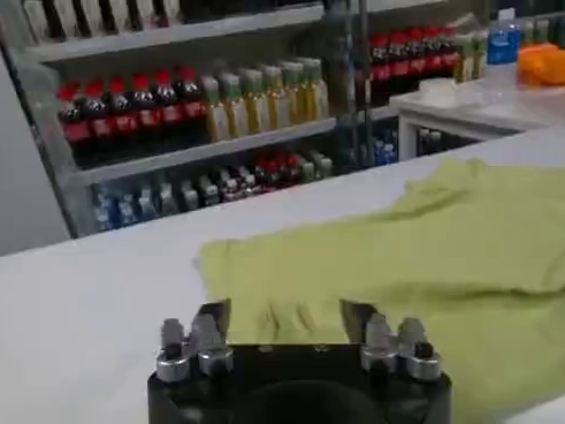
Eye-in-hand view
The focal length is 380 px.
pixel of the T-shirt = 447,254
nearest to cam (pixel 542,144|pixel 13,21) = pixel 542,144
